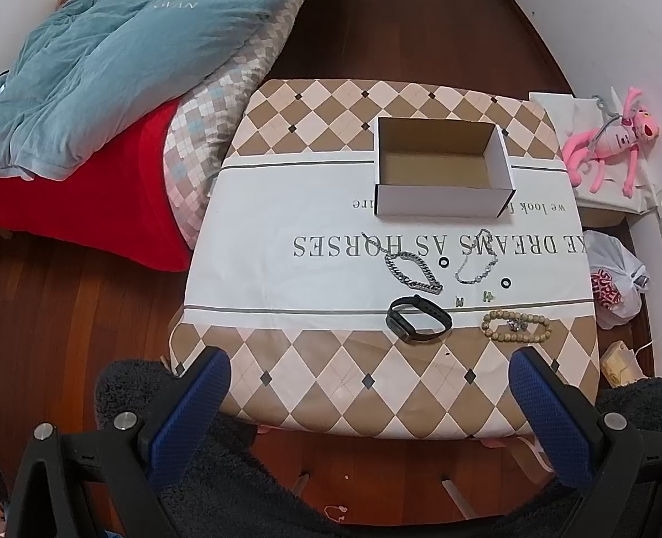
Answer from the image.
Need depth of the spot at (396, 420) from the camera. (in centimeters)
Roughly 35.6 centimeters.

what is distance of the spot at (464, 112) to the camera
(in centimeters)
The depth is 51.2 centimeters.

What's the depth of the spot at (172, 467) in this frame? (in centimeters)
It's about 7.0 centimeters away.

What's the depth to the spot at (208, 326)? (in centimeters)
The spot at (208, 326) sits about 41.6 centimeters away.

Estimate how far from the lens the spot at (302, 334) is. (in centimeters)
I'd estimate 40.4 centimeters.

